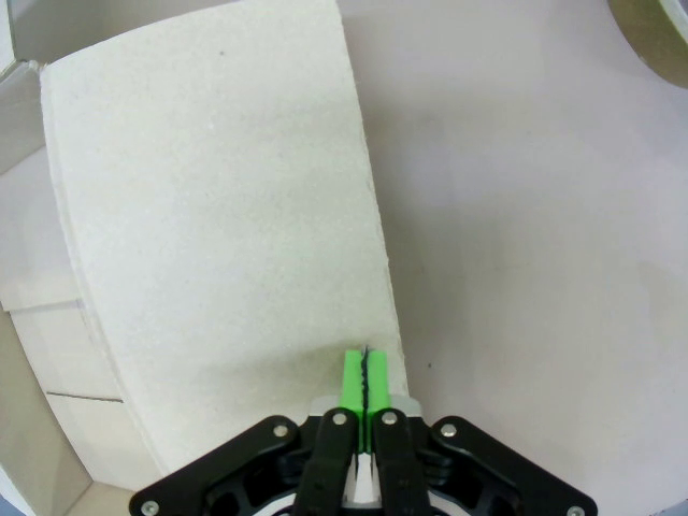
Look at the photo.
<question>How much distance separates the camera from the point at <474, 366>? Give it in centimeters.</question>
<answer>approx. 22.4 cm</answer>
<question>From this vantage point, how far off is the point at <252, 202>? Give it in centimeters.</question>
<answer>approx. 12.7 cm</answer>
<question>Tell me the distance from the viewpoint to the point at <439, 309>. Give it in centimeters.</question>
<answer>approx. 21.7 cm</answer>
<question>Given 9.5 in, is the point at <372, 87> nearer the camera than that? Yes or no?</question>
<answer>yes</answer>
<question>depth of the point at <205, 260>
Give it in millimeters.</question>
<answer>approx. 130 mm</answer>
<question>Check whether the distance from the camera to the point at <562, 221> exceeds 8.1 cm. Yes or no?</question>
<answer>yes</answer>
